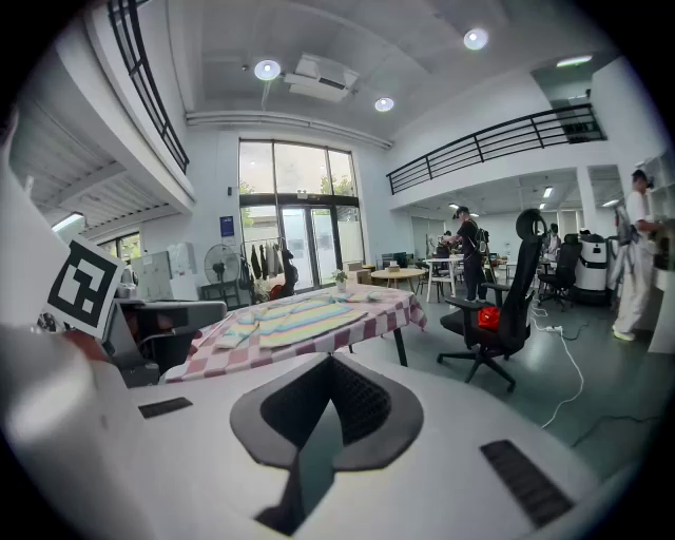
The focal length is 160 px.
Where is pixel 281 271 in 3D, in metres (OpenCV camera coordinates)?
(-1.172, -0.092, 3.519)

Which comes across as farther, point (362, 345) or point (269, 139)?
point (269, 139)

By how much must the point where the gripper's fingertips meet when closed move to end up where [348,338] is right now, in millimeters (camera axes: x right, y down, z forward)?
(65, 173, 445)

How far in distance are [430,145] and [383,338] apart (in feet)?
17.282

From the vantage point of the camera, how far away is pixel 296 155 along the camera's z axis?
12.949 feet

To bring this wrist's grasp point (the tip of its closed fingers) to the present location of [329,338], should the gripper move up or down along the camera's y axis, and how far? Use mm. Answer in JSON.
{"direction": "down", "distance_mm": 155}

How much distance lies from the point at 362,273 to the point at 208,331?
147.64 inches

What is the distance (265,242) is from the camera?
352.1 cm

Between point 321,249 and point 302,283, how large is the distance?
109.6 centimetres

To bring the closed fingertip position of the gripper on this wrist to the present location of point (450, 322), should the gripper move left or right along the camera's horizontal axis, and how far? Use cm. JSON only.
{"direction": "right", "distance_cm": 83.2}

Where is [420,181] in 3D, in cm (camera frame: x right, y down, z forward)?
(270.9, -290.1, 414.2)

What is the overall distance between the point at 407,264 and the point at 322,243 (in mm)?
2650

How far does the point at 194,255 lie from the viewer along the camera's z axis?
2749 mm

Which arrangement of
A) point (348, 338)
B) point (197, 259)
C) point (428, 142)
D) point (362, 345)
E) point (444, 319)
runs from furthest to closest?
point (428, 142) > point (197, 259) > point (362, 345) > point (444, 319) > point (348, 338)

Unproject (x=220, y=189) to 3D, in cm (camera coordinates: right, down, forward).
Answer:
(-252.3, -195.6, 290.6)

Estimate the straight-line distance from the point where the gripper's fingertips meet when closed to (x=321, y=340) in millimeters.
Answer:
418

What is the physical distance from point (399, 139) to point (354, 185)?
2317mm

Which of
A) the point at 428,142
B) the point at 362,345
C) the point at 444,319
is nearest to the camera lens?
the point at 444,319

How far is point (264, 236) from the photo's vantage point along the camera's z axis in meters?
3.729

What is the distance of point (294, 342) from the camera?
18.87 inches

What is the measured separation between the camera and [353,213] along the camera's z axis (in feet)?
16.192

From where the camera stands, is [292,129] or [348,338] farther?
[292,129]

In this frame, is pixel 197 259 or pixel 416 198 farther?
pixel 416 198

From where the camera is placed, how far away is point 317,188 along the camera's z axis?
429.8 cm

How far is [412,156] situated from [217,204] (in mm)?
5628

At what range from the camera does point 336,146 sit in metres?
4.315

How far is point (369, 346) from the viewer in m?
1.598
